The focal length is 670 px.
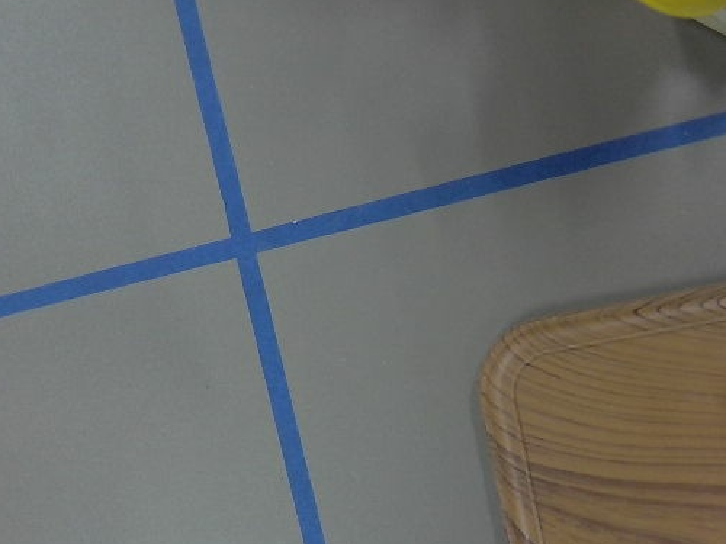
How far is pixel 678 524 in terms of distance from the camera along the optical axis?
28.3 centimetres

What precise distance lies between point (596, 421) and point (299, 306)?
143 millimetres

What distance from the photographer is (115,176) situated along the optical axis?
33.2 cm

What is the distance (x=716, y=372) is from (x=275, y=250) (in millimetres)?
204

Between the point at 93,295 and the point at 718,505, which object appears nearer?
the point at 718,505

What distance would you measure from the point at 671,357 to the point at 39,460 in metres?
0.301

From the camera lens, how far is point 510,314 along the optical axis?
1.010 feet

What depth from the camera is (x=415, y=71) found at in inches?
12.43

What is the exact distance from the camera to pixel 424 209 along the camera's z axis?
12.36 inches

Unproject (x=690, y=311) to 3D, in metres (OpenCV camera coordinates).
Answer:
(0.140, 0.017, 0.285)

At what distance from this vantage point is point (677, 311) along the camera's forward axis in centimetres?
28.6

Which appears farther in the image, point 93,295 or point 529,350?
point 93,295

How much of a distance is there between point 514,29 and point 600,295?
0.127m

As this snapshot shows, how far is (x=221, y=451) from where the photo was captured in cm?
32.2

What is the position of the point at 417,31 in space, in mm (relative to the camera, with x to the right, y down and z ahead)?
(25, -111, 316)

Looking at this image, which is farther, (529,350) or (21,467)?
(21,467)

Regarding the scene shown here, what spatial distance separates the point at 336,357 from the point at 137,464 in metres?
0.111

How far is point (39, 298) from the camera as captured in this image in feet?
1.098

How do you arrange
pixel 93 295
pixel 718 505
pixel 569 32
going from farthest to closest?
pixel 93 295, pixel 569 32, pixel 718 505

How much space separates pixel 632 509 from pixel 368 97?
0.720ft

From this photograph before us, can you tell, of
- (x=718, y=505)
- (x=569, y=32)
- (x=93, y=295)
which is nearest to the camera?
(x=718, y=505)

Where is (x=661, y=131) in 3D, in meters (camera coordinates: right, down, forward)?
(0.134, -0.063, 0.302)

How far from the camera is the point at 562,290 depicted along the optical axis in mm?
305
